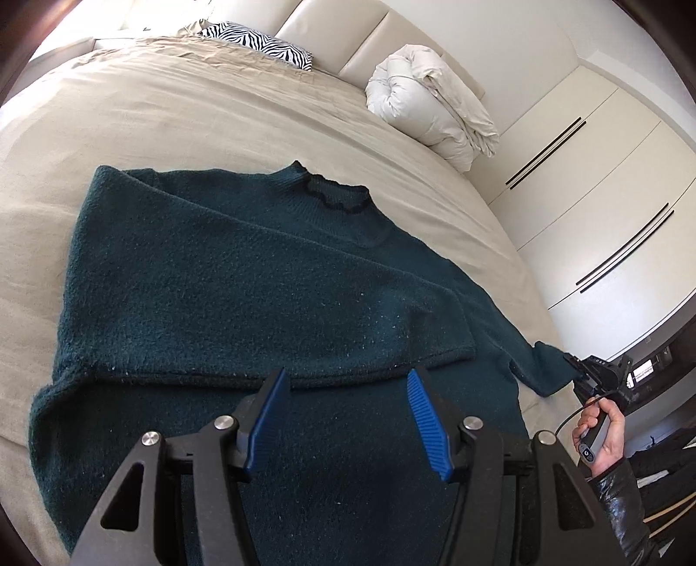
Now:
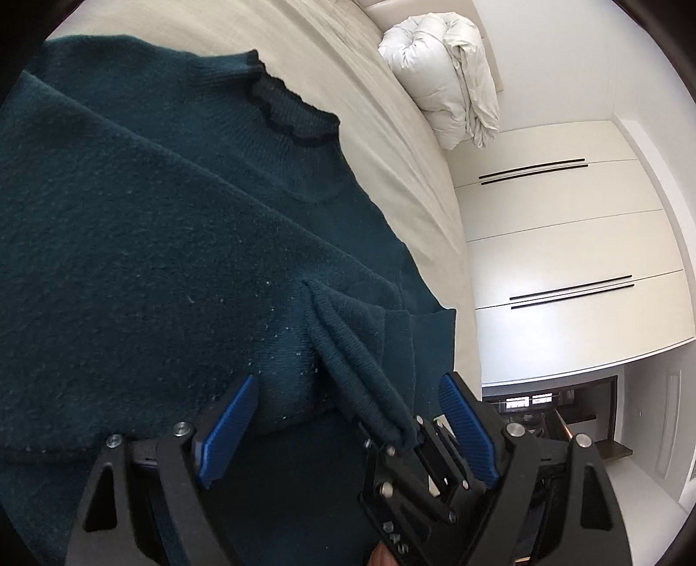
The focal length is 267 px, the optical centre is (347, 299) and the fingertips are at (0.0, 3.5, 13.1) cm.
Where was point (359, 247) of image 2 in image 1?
[413, 268]
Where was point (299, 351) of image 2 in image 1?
[393, 325]
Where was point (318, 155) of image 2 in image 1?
[364, 216]
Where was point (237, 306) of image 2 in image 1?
[349, 307]
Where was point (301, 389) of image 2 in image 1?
[402, 347]
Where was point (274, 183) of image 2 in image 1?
[345, 240]
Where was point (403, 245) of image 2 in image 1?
[448, 261]
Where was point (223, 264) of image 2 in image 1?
[334, 286]
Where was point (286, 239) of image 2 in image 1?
[365, 269]
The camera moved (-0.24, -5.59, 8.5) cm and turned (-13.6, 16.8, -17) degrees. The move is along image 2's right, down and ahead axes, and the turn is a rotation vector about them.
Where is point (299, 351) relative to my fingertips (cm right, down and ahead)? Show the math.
Same point in image 1: (393, 325)
Lens distortion: small
Without the rotation = (393, 325) rotated by (13.6, -16.8, 17) degrees = (315, 262)
Parallax in y = 262 - 351 = -89 px
Pixels from centre = 262 - 299 = -37 px
Depth = (focal length · move down - pixels from centre · move ahead) / parallax = (267 · (-5.59) - (-37) · 8.5) / (-89) = (-1492.53 - (-314.5)) / (-89) = -1178.03 / (-89) = 13.2 cm
Right of the camera = (x - centre x) · depth / focal length = (299 - 347) · 13.2 / 267 = -2.4 cm
Down from the camera = (y - centre y) · depth / focal length = (351 - 299) · 13.2 / 267 = 2.6 cm
Offset = (right, down, depth) - fingertips = (-2.4, 2.6, 13.2) - (0.0, 3.5, 13.1) = (-2.4, -0.9, 0.1) cm
Between the fingers? maybe
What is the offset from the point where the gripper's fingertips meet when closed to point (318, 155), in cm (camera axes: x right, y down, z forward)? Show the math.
Same point in image 1: (364, 216)
Lens distortion: too large to triangulate
Depth ≈ 18.5 cm
Right of the camera ≈ -2.3 cm
Down from the camera ≈ -11.2 cm
Offset = (right, down, depth) - fingertips = (-2.3, -11.2, 18.5) - (0.0, 3.5, 13.1) = (-2.3, -14.7, 5.4) cm
Between the fingers? no
